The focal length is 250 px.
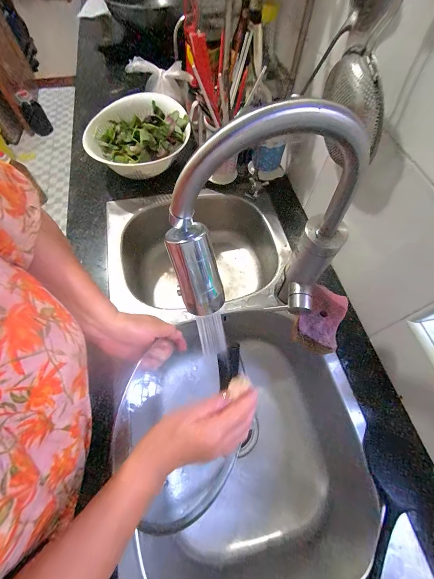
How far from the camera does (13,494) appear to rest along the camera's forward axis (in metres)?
0.205

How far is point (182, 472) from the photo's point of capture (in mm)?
511

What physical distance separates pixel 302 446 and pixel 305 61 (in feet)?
2.682

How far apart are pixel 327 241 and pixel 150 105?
0.635 metres

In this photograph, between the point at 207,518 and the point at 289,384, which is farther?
the point at 289,384

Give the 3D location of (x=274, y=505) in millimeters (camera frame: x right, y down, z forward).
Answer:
(110, 411, 483)

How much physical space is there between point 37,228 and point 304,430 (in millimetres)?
603

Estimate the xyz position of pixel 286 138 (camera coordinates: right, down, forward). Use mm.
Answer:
(141, -307, 516)

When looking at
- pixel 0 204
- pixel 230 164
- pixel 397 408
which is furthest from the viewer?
pixel 230 164

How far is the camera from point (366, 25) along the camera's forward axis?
1.312 ft

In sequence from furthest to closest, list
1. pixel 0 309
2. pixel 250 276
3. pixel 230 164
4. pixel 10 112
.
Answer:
pixel 10 112 > pixel 250 276 > pixel 230 164 > pixel 0 309

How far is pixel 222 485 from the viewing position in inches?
19.96

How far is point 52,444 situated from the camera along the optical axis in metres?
0.280

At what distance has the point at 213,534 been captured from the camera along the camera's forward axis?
0.453 meters

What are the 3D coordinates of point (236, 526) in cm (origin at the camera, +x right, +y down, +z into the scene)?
(3.5, 43.3, 46.4)

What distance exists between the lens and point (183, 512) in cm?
46.5

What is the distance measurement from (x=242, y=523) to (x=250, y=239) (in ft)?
2.029

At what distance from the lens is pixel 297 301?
1.383 ft

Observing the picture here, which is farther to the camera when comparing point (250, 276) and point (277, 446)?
point (250, 276)

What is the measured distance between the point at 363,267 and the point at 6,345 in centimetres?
55.6

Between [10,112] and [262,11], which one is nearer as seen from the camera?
[262,11]

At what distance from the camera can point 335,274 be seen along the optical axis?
55.3 cm

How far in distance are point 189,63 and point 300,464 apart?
42.00 inches
